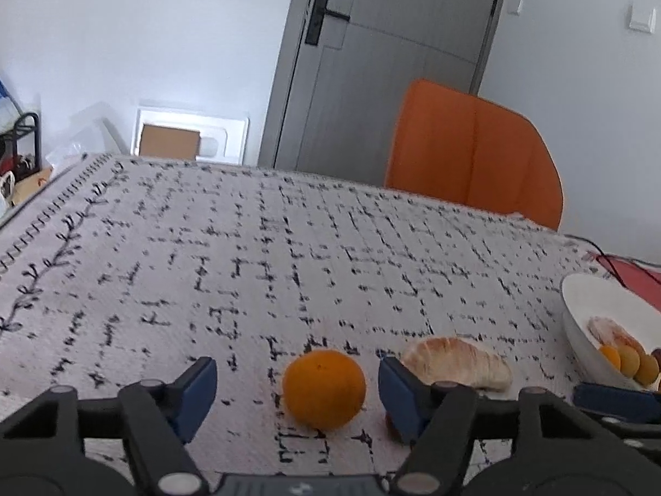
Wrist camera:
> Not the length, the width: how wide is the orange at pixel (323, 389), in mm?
around 38 mm
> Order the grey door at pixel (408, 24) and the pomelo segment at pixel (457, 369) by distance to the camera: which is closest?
the pomelo segment
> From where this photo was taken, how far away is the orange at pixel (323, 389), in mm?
around 171 mm
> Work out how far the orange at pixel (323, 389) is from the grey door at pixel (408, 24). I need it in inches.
around 66 in
